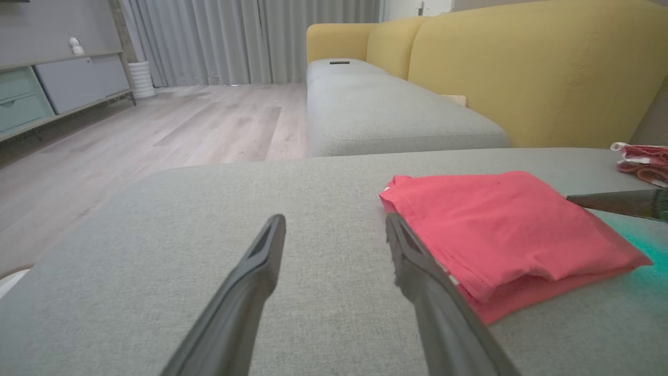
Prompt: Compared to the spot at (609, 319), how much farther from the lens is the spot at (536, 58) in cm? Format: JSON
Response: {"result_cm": 47.3}

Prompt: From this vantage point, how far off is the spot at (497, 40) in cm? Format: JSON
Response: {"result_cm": 81.4}

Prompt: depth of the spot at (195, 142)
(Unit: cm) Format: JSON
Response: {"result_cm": 158.7}

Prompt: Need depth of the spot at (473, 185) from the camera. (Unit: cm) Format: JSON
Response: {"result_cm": 28.3}

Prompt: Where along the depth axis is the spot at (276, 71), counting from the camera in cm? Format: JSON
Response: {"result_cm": 348.1}

